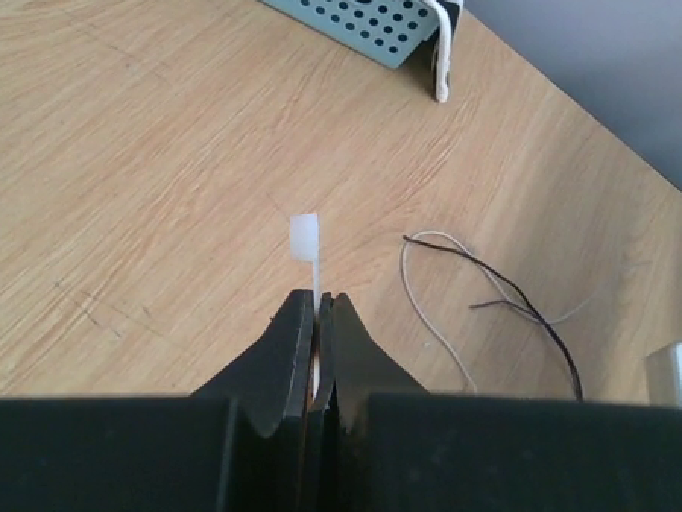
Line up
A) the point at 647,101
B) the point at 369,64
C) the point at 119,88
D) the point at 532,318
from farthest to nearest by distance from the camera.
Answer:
the point at 647,101
the point at 369,64
the point at 532,318
the point at 119,88

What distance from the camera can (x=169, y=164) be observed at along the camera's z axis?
0.384m

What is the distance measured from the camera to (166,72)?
418 millimetres

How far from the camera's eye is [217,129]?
416mm

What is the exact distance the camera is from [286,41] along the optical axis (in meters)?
0.493

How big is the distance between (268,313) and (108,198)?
0.393 ft

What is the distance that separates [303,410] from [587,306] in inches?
19.44

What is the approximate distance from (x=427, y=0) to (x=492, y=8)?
11.82 inches

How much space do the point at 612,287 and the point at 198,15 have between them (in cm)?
42.9

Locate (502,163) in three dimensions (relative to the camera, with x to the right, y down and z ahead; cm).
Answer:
(14.9, -8.6, 55.6)

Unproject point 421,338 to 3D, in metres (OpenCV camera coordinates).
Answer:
(0.056, 0.057, 0.418)

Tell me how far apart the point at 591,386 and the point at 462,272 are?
0.136 m

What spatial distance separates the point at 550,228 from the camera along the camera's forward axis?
54.5 cm

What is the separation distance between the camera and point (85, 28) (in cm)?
40.2

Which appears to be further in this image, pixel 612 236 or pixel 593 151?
pixel 593 151

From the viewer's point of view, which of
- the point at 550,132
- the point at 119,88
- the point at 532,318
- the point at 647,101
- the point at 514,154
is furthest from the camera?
the point at 647,101

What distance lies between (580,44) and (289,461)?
765 millimetres

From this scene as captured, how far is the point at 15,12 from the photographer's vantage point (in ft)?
1.248

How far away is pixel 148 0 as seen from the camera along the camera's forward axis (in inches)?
17.35

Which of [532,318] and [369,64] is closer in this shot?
[532,318]

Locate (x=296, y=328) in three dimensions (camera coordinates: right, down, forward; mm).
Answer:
(-8, 14, 113)

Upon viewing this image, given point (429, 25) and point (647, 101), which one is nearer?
point (429, 25)

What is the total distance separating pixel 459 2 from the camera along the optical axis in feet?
1.597
